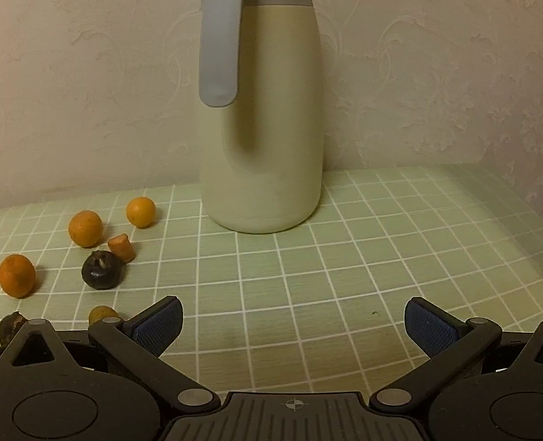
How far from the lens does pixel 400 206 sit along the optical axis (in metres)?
0.370

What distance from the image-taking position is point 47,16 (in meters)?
0.284

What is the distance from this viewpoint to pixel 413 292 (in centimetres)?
26.7

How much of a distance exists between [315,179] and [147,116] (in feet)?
0.730

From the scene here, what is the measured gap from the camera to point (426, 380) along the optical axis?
6.0cm

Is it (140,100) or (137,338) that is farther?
(140,100)

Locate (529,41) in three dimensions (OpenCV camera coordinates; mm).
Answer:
(406, -289, 364)

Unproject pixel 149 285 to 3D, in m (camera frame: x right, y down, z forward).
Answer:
(-0.108, 0.056, 0.281)

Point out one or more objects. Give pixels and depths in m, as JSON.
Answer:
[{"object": "jug", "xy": [264, 96], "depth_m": 0.252}]

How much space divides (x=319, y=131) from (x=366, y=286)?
14.7 centimetres

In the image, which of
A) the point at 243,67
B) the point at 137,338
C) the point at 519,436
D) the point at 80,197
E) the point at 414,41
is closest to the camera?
the point at 519,436

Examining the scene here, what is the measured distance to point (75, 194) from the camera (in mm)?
425

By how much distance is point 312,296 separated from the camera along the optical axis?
0.885 feet

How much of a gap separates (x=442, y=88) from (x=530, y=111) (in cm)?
21.1

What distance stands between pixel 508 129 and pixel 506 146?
1.28 inches

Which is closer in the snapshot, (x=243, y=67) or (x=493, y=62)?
(x=243, y=67)

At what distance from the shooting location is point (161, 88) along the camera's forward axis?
0.368m

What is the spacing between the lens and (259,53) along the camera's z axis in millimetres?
235
